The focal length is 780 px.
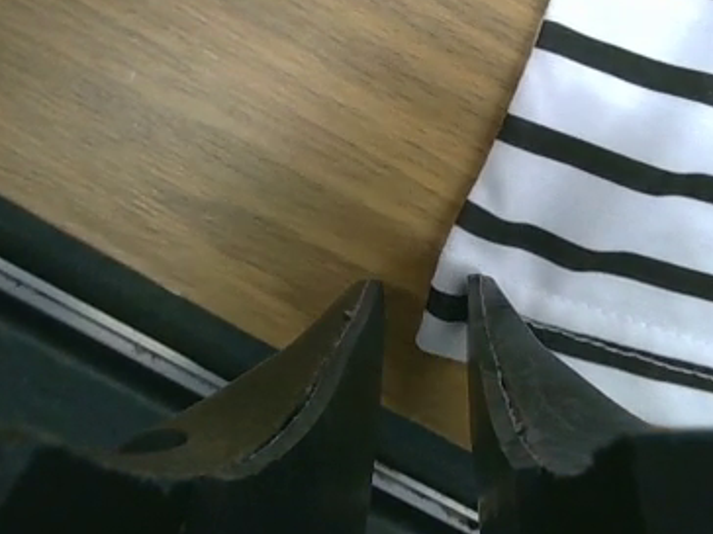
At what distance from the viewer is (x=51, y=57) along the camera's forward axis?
149 mm

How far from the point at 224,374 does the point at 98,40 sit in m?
0.072

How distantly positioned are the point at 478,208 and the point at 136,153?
67 mm

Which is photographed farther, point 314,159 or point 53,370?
point 53,370

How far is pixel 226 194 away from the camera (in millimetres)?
154

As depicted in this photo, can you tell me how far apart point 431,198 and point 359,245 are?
17 mm

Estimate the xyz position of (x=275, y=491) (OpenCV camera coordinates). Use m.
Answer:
(-0.005, 0.015, 0.055)

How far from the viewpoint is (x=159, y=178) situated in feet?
0.506

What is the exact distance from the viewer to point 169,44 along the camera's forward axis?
0.146 m

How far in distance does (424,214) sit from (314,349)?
52mm

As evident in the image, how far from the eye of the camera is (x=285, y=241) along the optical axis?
156mm

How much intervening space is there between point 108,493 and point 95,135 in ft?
0.410

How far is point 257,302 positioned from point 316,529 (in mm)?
93

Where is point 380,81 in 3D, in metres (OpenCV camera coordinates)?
(0.005, -0.035, 0.144)

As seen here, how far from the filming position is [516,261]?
152mm

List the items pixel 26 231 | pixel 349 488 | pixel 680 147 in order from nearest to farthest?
pixel 349 488, pixel 680 147, pixel 26 231

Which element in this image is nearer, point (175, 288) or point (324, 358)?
point (324, 358)

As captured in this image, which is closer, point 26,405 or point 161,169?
point 161,169

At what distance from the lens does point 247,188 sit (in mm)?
153

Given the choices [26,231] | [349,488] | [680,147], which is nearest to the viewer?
[349,488]

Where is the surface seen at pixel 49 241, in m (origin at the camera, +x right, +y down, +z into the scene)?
(-0.061, -0.006, 0.163)

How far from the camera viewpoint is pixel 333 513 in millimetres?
80

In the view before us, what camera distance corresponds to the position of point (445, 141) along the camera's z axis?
14.6cm
